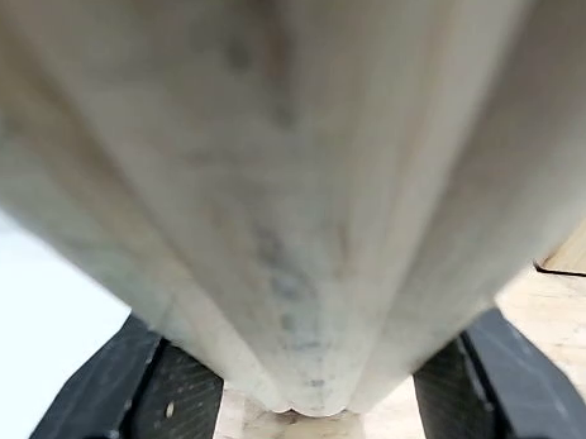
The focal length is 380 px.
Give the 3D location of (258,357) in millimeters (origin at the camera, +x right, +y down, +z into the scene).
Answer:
(-6, 25, 68)

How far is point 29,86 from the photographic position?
3.5 centimetres

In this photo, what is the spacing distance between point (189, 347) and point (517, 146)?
58 millimetres

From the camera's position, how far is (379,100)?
0.034 m

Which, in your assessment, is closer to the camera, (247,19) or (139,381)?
(247,19)

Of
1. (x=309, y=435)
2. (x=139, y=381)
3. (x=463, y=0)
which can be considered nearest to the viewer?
(x=463, y=0)

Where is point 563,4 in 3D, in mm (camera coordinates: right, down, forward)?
(20, -16, 28)

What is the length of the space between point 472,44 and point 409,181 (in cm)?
1.4

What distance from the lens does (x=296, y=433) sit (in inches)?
4.49

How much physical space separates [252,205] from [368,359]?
0.136 feet

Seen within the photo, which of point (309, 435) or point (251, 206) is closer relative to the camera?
point (251, 206)

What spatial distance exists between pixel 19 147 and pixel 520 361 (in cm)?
7.0

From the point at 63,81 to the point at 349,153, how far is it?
0.025 metres

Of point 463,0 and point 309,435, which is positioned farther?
point 309,435

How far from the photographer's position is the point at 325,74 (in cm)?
3.2

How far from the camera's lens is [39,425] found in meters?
0.057

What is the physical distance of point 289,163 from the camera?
0.127ft

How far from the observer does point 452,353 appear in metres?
0.062

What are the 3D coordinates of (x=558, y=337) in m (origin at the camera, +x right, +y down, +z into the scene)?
(0.113, 0.050, 0.153)

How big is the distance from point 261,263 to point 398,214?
1.9 cm

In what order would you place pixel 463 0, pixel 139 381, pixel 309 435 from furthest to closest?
pixel 309 435, pixel 139 381, pixel 463 0

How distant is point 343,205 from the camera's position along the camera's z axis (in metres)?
0.042

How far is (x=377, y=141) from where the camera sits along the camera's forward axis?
36mm
